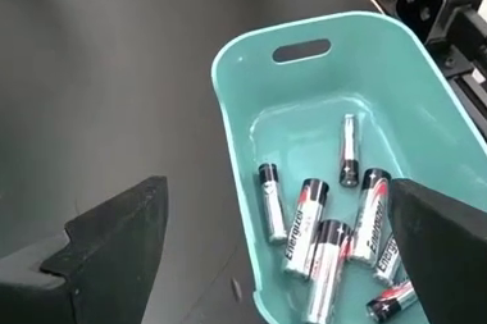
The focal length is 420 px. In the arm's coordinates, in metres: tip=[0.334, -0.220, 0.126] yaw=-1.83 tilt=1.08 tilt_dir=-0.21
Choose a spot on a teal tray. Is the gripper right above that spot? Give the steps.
Teal tray: at (373, 78)
Where the gripper would land: (287, 317)
Offset right in the picture ≈ 0.059 m
Offset up in the picture ≈ 0.124 m
Picture right, in the arm's axes = (cos(yaw), sin(yaw)) = (cos(-1.83), sin(-1.83)) = (-0.256, -0.967)
Picture up, in the arm's axes = (-sin(yaw), cos(yaw)) = (0.967, -0.256)
Move = offset right · picture right + offset up · picture up = 0.059 · (-0.256, -0.967) + 0.124 · (0.967, -0.256) = (0.105, -0.089) m
Goal = tip + move = (0.334, -0.220) + (0.105, -0.089) = (0.439, -0.309) m
Distance to move = √(0.105² + (-0.089)²) = 0.138 m
Lined up (within 0.02 m)? 0.138 ≥ 0.02, so no
